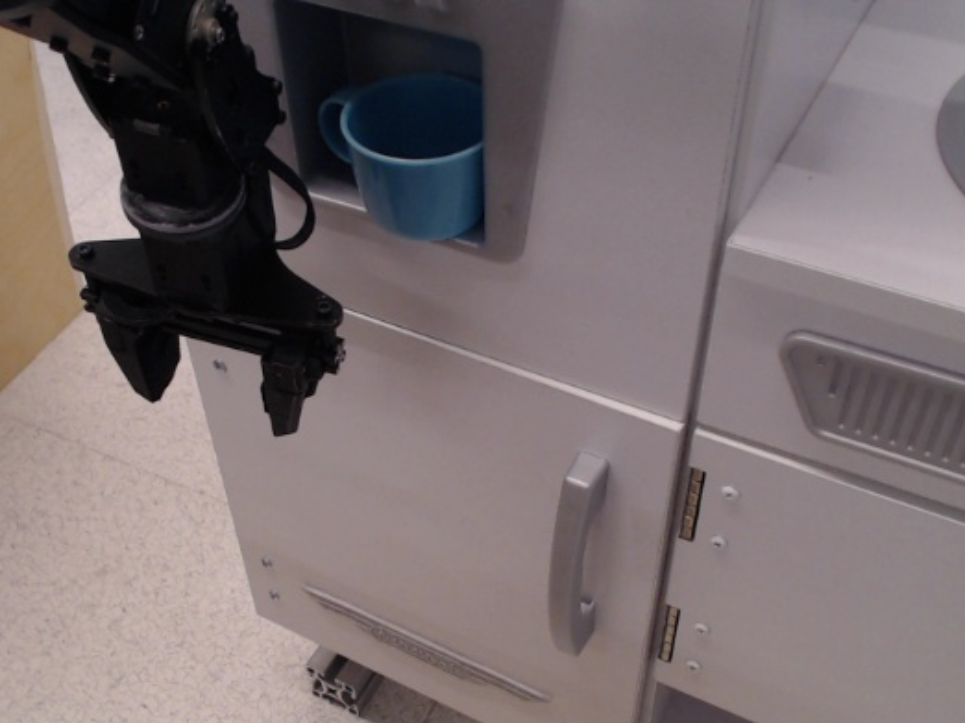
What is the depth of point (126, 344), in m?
0.419
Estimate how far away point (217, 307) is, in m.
0.390
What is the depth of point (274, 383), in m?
0.411
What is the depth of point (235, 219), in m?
0.361
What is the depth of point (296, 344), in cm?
40.3
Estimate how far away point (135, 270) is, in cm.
40.2
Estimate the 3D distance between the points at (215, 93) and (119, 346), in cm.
13.6
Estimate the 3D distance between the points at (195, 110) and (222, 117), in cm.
1.4
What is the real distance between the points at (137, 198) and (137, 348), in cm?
8.0
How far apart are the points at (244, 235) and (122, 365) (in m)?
0.082
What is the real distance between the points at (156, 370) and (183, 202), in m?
0.109
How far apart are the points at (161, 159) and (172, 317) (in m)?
0.086
